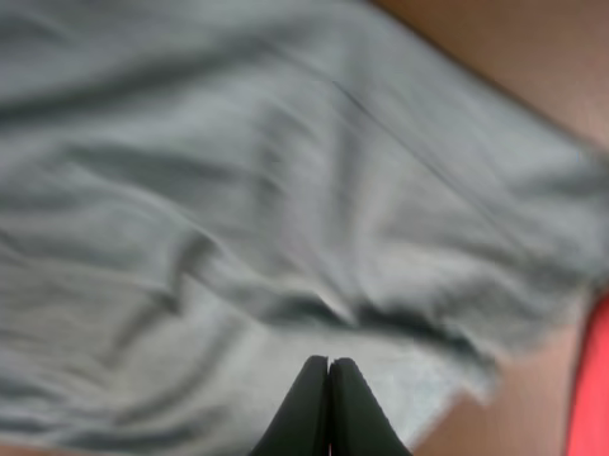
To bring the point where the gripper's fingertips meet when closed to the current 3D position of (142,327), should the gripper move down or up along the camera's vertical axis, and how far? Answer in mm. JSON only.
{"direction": "down", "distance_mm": 23}

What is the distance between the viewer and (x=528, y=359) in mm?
217

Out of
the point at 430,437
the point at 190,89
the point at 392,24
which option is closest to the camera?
the point at 392,24

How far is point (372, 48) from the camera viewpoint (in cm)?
13.7

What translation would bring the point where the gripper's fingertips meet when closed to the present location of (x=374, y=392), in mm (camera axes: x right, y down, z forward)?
(38, 66, 155)

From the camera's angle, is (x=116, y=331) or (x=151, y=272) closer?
(x=151, y=272)

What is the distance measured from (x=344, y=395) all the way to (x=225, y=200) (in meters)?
0.126

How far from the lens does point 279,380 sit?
254 mm

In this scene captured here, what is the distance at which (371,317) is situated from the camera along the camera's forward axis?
0.696ft

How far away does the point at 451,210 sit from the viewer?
0.561ft

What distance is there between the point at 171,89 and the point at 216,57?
0.072ft

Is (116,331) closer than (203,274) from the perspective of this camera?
No

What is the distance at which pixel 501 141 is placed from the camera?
0.492 ft

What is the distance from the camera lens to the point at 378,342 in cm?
22.2

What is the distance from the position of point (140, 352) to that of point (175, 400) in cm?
5.4

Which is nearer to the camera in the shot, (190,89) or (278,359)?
(190,89)

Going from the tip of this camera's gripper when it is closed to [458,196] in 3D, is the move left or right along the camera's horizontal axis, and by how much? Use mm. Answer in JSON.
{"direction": "right", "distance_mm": 58}

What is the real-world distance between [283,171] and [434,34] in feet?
0.248

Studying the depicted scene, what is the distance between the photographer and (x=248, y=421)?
0.961 feet

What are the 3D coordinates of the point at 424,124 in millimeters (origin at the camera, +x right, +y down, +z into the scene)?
(45, -38, 150)

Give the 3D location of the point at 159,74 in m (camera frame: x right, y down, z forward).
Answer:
(-0.053, -0.057, 0.154)

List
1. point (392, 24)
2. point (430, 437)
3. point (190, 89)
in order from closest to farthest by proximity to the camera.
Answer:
point (392, 24) → point (190, 89) → point (430, 437)

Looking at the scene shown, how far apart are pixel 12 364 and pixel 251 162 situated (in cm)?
24.7

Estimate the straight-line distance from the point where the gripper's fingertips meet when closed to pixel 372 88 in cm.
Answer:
10.0

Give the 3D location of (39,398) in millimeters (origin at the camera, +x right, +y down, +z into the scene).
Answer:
(-196, 127, 316)

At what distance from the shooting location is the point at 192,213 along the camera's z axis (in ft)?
0.622

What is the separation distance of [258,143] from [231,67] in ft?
0.098
